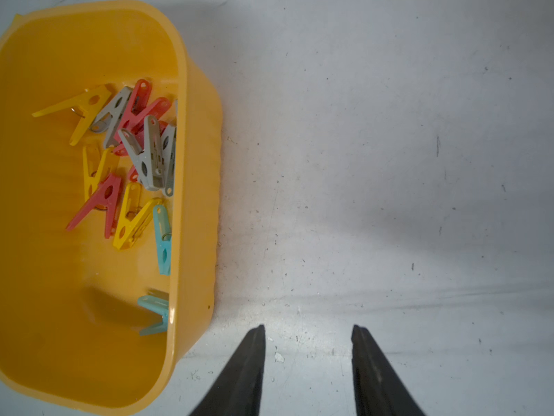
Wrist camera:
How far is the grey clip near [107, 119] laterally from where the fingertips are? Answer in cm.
18.7 cm left
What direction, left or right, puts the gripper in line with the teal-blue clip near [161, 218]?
left
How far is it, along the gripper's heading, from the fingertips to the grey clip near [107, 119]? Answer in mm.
~161 mm
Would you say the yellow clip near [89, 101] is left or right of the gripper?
left
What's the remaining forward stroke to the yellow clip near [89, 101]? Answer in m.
~0.162 m
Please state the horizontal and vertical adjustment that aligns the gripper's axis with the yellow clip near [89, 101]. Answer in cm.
19.9 cm left, 7.5 cm up
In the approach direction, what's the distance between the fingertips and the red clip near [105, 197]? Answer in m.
~0.128 m
